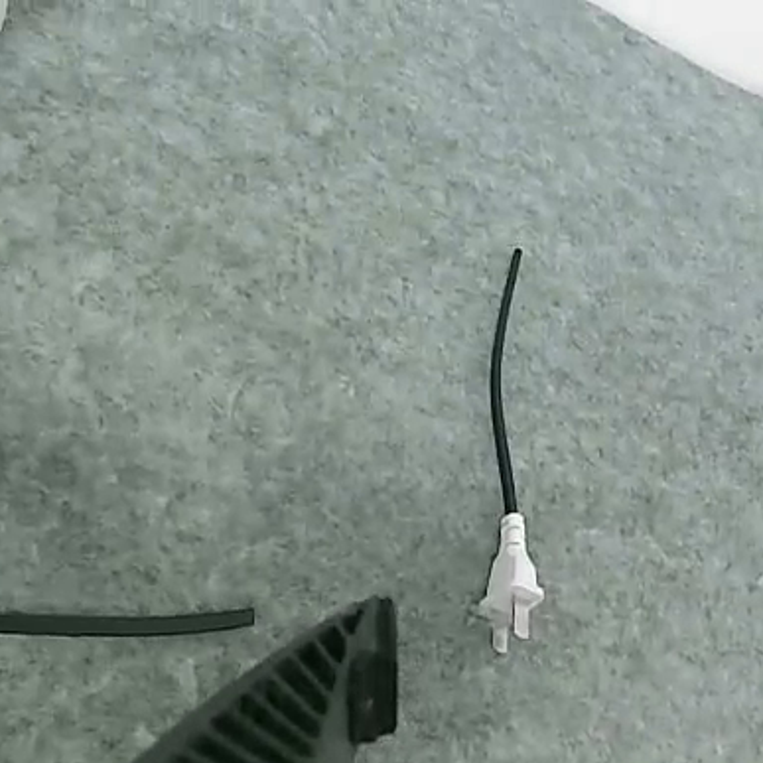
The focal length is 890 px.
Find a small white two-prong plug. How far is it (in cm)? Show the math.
Position in the image: (513, 592)
Endpoints: (490, 578), (542, 592)
Size in pixels = √((542 − 490)² + (592 − 578)²) = 54 px
Physical size ≈ 1.9 cm
Depth = focal length × physical size / size in pixels = 890 × 1.9 / 54 = 31.3 cm
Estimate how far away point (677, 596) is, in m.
0.375
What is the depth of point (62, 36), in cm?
30.9
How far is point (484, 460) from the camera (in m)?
0.345
